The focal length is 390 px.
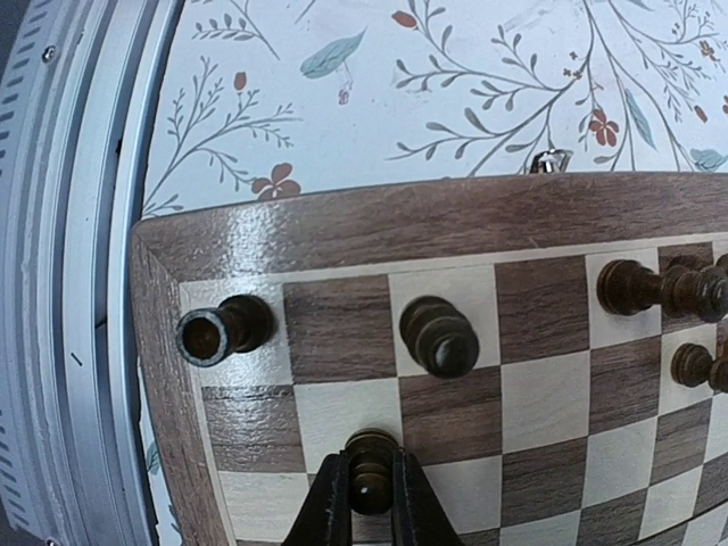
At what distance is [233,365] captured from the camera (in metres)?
0.110

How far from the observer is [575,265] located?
0.106m

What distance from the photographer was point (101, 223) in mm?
139

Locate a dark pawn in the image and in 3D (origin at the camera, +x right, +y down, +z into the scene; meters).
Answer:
(371, 449), at (0.001, 0.046, 0.092)

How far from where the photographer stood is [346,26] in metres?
0.134

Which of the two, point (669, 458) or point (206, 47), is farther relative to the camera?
point (206, 47)

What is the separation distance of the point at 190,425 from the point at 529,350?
0.109m

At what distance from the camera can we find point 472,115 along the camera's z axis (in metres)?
0.132

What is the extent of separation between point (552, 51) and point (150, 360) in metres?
0.191

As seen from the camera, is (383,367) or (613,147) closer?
(383,367)

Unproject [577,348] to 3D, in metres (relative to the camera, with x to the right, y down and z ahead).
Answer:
(0.065, 0.024, 0.106)

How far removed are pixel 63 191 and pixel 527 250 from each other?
193 millimetres

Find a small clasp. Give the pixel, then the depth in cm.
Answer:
(552, 162), 11.7 cm

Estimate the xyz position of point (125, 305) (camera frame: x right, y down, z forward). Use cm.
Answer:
(-9.8, 1.4, 13.7)

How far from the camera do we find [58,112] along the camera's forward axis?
0.139 m

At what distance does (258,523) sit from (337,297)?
83mm

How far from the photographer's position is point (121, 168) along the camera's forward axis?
0.451 ft

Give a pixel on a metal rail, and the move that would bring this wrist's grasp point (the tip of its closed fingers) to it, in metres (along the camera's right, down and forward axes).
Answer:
(68,284), offset (-0.134, -0.046, 0.045)

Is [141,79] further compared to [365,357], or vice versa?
[141,79]

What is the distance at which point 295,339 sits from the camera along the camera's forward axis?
10.9cm
